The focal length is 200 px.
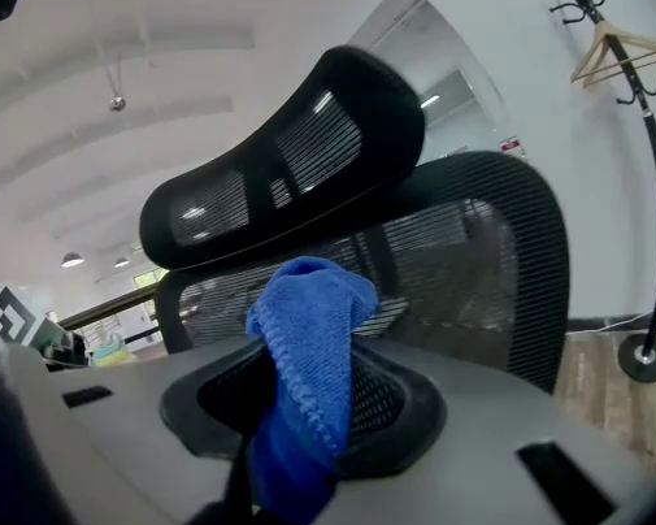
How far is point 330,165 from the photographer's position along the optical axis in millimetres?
154

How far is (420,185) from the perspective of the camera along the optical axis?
0.149 metres

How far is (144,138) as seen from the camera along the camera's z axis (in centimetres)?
215.5

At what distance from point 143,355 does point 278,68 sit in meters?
2.690

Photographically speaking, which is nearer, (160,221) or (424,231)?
(424,231)

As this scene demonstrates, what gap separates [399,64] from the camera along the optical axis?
1.982 metres

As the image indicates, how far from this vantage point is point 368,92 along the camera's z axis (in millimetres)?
107

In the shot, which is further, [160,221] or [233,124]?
[233,124]

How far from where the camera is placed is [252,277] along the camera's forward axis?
0.219 metres

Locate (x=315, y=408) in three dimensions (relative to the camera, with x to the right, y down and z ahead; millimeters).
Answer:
(-4, 58, 70)

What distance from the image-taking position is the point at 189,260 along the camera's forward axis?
225 millimetres

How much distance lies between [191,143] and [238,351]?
4.653m

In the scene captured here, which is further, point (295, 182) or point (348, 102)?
point (295, 182)

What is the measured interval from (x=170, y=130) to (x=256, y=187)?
4.127 m

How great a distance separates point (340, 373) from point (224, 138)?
4795mm

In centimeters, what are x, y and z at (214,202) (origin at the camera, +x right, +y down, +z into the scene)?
(-14.2, -7.5, 21.6)

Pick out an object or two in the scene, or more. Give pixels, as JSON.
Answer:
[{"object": "cloth", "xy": [312, 337]}]

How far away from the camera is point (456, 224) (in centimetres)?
15.0
